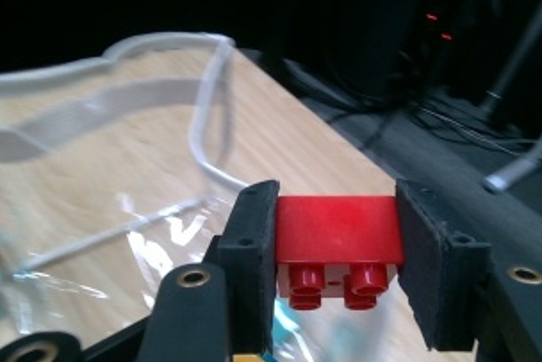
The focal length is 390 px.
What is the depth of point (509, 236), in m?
1.427
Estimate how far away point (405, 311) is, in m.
0.386
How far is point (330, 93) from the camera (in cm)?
178.9
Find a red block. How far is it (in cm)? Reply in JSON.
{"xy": [339, 257], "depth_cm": 8.9}
